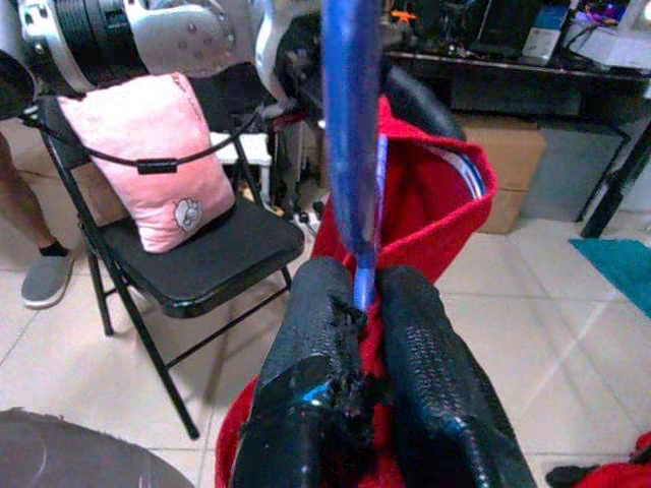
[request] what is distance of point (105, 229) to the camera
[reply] 37.4 inches
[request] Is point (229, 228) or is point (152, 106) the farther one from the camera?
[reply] Point (229, 228)
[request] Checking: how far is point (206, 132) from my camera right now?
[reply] 35.4 inches
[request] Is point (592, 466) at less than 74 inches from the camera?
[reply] Yes
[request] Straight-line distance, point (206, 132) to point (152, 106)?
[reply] 4.9 inches
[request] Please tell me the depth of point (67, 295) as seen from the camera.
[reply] 50.5 inches
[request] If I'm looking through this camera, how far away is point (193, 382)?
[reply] 40.4 inches
